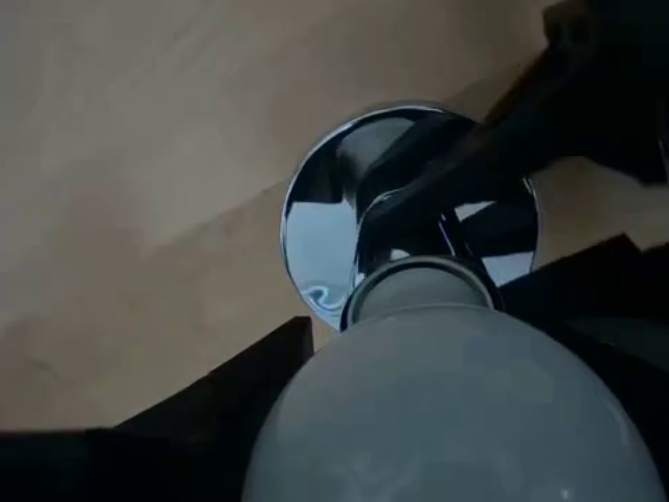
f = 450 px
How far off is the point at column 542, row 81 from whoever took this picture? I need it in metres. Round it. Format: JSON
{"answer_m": 0.10}

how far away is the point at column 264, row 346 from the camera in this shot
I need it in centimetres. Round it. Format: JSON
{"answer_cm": 9}

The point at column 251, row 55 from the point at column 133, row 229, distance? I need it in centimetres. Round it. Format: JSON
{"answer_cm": 10}

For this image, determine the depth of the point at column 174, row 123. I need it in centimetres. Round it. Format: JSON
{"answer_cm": 20}

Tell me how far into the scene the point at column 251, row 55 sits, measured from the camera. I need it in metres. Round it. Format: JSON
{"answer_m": 0.18}

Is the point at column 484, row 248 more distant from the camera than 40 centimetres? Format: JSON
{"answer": false}

